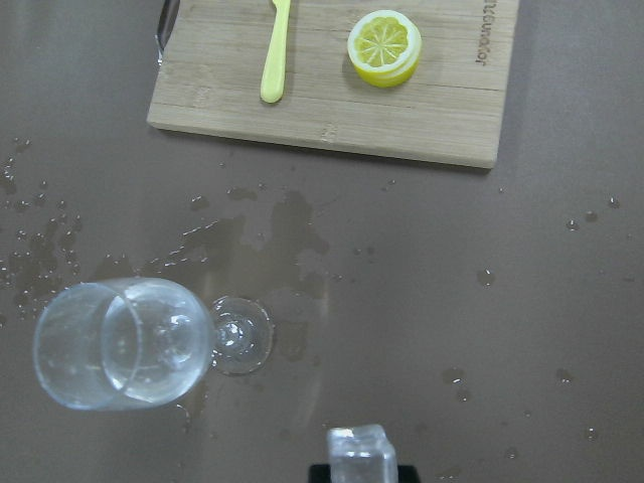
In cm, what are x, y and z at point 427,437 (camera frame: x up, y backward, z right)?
(-15.9, -37.4, 8.4)

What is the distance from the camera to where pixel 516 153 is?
0.396 meters

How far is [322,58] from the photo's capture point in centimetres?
43.0

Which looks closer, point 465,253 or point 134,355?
point 134,355

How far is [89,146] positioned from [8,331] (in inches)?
8.07

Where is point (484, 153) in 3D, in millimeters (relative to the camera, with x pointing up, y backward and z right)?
(72, -386, 134)

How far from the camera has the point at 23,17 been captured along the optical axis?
53.3 centimetres

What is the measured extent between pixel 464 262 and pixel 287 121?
0.201 m

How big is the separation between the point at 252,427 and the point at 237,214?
190 mm

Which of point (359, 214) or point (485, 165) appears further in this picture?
point (359, 214)

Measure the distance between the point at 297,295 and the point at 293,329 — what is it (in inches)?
1.19

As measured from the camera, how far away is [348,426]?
38.8 cm

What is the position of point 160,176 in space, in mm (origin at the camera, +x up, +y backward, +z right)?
(63, -463, -162)

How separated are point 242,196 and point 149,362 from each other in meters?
0.223

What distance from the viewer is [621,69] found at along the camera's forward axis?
1.281 feet

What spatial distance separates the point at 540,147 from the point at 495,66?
7.9 cm

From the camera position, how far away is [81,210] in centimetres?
47.5

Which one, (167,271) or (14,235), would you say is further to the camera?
(14,235)

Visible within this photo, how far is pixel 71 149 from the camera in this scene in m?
0.490

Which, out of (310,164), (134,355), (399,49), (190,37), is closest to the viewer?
(134,355)

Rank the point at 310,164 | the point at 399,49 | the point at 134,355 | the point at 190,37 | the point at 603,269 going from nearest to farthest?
the point at 134,355, the point at 603,269, the point at 399,49, the point at 310,164, the point at 190,37

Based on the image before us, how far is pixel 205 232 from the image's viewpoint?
17.43 inches

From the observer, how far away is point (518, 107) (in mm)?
402
